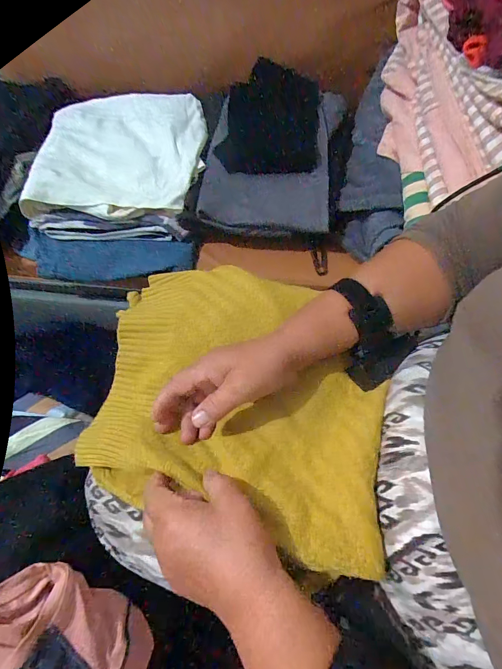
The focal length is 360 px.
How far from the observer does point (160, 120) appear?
60.4 centimetres

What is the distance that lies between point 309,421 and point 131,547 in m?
0.209

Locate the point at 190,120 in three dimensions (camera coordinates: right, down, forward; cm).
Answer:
(-9.9, -35.0, 58.9)

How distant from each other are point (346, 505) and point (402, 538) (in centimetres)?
4.5

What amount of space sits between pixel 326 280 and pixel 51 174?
18.04 inches

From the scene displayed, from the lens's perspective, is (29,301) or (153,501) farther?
(29,301)

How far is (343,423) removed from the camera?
0.344 meters

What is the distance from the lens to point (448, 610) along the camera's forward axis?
248 mm

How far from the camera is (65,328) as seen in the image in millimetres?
659

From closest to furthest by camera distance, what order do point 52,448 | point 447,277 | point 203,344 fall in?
point 447,277 → point 203,344 → point 52,448

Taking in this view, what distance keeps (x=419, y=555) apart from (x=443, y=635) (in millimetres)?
50

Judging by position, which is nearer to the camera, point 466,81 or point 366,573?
point 366,573

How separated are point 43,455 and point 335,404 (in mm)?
433

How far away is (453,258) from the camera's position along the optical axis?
0.992 ft

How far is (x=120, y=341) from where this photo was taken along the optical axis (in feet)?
1.344

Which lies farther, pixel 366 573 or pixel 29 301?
pixel 29 301

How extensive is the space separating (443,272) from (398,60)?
0.443m

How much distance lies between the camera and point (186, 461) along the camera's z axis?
33.6cm

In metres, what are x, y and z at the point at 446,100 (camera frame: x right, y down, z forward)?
(0.256, -0.306, 0.472)

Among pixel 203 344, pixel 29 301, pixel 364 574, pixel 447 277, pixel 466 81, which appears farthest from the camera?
pixel 29 301

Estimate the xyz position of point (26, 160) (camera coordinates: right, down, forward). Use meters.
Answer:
(-0.376, -0.293, 0.606)

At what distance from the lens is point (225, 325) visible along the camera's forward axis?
15.10 inches

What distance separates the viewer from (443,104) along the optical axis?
47.6cm
